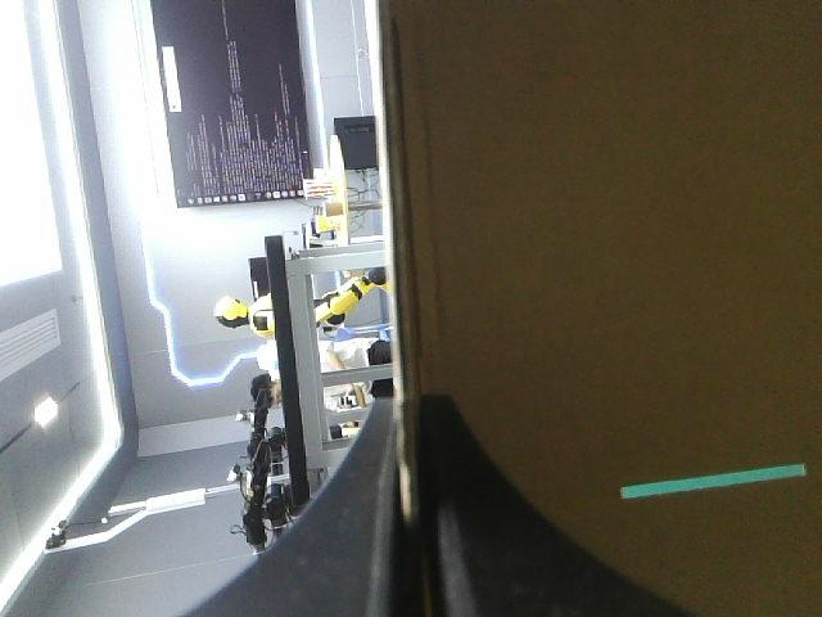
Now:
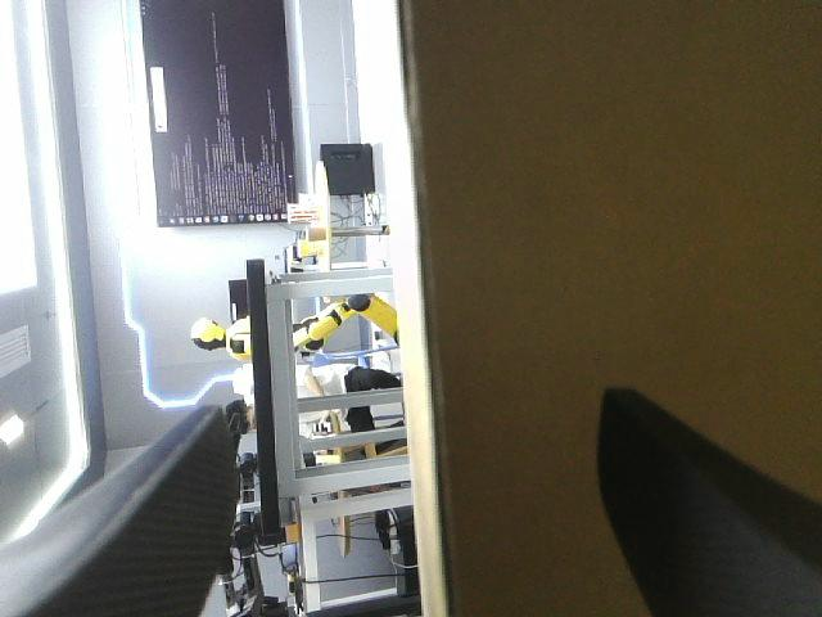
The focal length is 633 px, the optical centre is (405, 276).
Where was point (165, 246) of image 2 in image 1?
[185, 226]
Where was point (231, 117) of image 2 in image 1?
[244, 94]
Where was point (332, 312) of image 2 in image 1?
[352, 287]
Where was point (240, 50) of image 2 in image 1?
[250, 26]
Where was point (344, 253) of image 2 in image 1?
[362, 227]
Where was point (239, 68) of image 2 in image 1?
[249, 44]
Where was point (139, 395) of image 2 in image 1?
[167, 374]
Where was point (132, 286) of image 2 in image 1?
[155, 267]
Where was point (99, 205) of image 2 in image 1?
[118, 188]
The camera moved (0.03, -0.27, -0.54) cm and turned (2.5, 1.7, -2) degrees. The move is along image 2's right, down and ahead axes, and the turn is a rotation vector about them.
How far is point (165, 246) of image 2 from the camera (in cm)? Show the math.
In image 1: (185, 226)
Lens distortion: small
Corrected for the turn = (185, 226) rotated by (-2.5, -1.7, 2) degrees = (166, 245)
Disparity in x = 166 - 165 = 1 px, too small to triangulate
Depth by eye ~ 477.8 cm
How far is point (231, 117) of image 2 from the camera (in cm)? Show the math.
In image 1: (244, 94)
Lens distortion: small
Corrected for the turn = (244, 94) rotated by (-2.5, -1.7, 2) degrees = (232, 116)
Disparity in x = 232 - 231 = 1 px, too small to triangulate
Depth by eye ~ 471.0 cm
